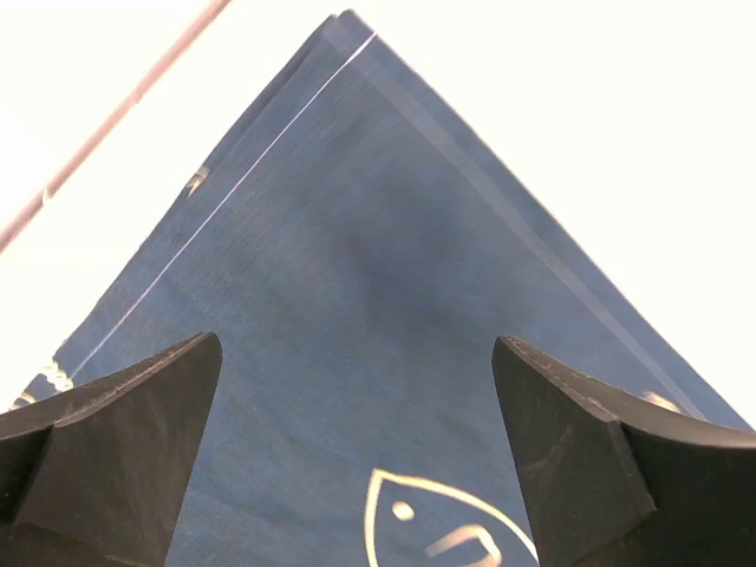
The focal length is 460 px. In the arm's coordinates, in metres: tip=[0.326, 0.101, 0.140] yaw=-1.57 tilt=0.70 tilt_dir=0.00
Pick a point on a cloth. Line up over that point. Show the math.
Cloth: pixel (360, 266)
Going straight down, the gripper lands at: (362, 283)
Error right in the picture ≈ -0.001 m
Error up in the picture ≈ 0.011 m
Picture right, in the arm's axes = (cos(yaw), sin(yaw)) = (cos(-1.57), sin(-1.57)) = (0.001, -1.000)
Picture up, in the arm's axes = (-sin(yaw), cos(yaw)) = (1.000, 0.001)
Move = error right × picture right + error up × picture up = -0.001 × (0.001, -1.000) + 0.011 × (1.000, 0.001) = (0.011, 0.001) m
Goal = tip + move = (0.326, 0.101) + (0.011, 0.001) = (0.337, 0.102) m
Distance to move = √(0.011² + 0.001²) = 0.011 m
Lined up before moving (within 0.02 m)? 0.011 < 0.02, so yes
